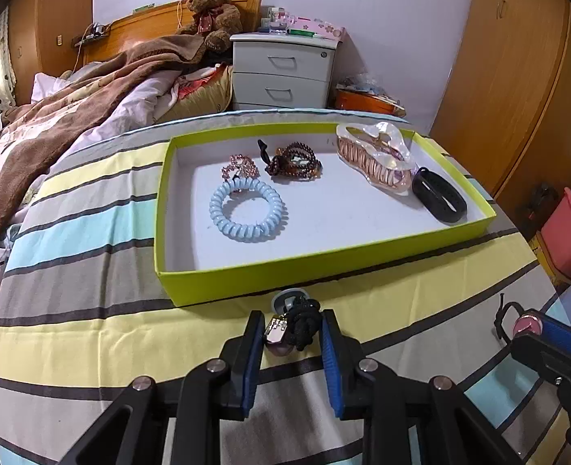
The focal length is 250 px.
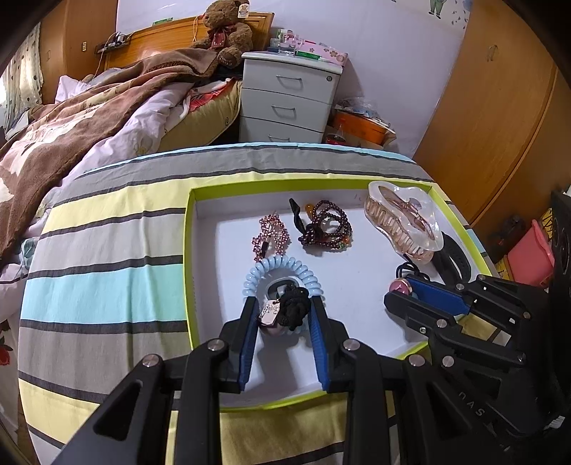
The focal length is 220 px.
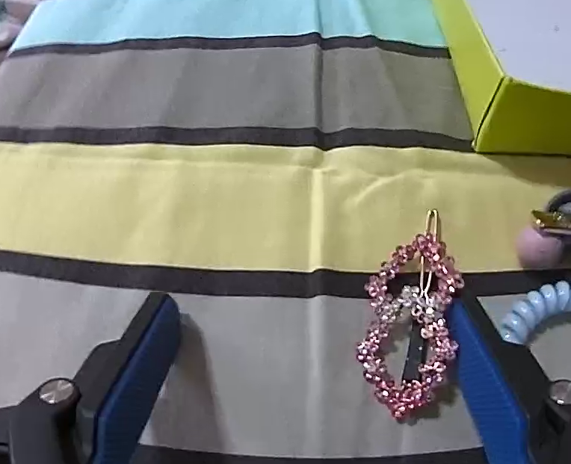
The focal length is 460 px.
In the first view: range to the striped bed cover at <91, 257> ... 0.15m.
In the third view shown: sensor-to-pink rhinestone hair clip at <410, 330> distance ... 0.12m.
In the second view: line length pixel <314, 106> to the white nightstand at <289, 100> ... 0.10m.
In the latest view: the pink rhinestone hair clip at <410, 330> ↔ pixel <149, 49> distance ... 0.15m.
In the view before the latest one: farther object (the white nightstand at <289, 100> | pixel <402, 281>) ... The white nightstand at <289, 100>.
